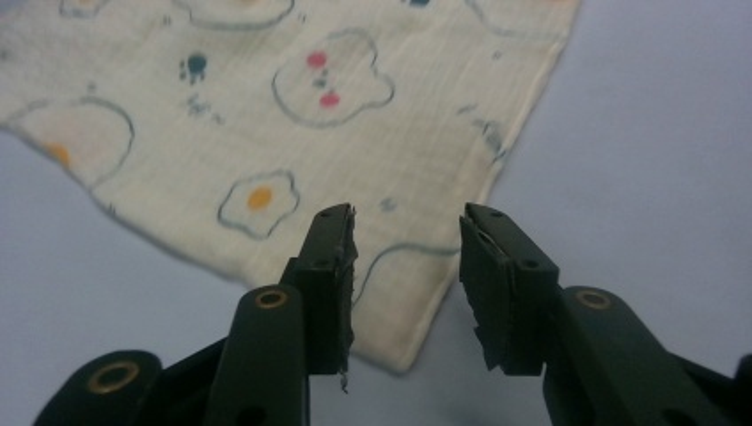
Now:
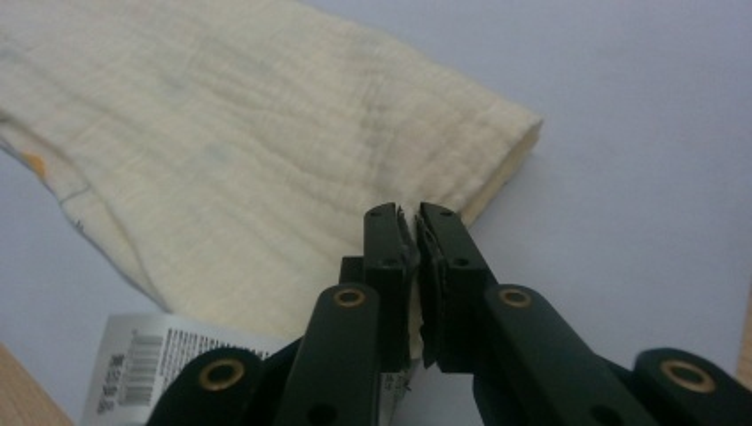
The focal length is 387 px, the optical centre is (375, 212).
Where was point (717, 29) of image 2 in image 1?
[715, 26]
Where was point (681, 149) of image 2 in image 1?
[685, 175]
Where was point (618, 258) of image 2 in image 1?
hidden
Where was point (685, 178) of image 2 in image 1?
[691, 211]
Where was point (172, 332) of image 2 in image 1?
out of view
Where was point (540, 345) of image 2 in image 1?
on the gripper
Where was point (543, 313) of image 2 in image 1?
on the gripper
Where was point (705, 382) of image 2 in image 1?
on the gripper
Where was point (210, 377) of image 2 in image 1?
on the gripper
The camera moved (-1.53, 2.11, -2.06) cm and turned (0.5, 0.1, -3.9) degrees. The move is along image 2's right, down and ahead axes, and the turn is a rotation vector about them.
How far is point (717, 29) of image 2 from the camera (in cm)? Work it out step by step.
Same point in image 1: (715, 26)
Lens distortion: small
Corrected for the turn = (715, 26) rotated by (-0.5, -0.1, 3.9) degrees = (724, 54)
Disparity in y = 54 - 29 = 25 px
Pixels from centre = 54 - 212 = -158 px
Depth = (focal length * move down - pixels from centre * move ahead) / disparity = (387 * 2.11 - (-158) * (-2.06)) / 25 = (816.57 - 325.48) / 25 = 491.09 / 25 = 19.6 cm
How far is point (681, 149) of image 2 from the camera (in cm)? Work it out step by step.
Same point in image 1: (685, 175)
Lens distortion: small
Corrected for the turn = (685, 175) rotated by (-0.5, -0.1, 3.9) degrees = (685, 200)
Disparity in y = 200 - 149 = 51 px
Pixels from centre = 200 - 212 = -12 px
Depth = (focal length * move down - pixels from centre * move ahead) / disparity = (387 * 2.11 - (-12) * (-2.06)) / 51 = (816.57 - 24.72) / 51 = 791.85 / 51 = 15.5 cm
